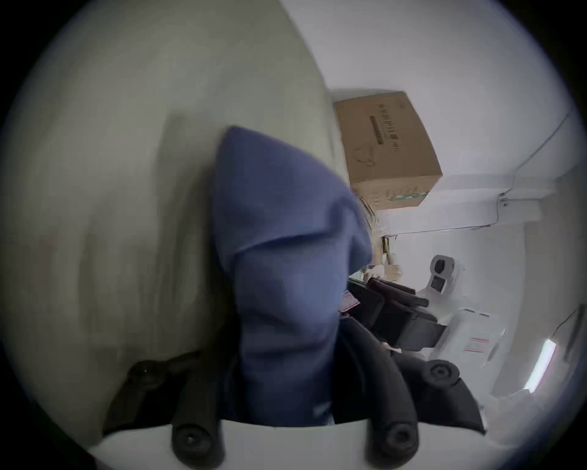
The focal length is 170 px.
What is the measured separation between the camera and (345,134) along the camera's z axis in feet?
2.669

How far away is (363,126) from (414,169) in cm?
36.1

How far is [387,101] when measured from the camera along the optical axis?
71.6cm

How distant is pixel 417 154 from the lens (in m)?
0.637

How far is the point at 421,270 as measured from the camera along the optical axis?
252.1cm

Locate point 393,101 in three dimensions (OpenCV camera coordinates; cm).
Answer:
(58.0, -78.2, 69.7)

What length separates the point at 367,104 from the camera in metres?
0.773

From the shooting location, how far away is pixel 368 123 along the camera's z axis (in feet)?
2.502

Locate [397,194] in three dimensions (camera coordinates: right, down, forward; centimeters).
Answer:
(59.8, -24.2, 87.6)

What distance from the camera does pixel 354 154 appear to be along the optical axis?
78.3 cm

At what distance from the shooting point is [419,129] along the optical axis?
2.068 feet

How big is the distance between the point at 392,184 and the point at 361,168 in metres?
0.180

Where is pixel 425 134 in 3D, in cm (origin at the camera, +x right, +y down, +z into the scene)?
(66.9, -51.8, 61.7)

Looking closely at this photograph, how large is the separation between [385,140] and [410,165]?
180 mm

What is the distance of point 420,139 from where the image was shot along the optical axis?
630 mm

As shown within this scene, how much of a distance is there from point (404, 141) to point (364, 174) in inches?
11.34
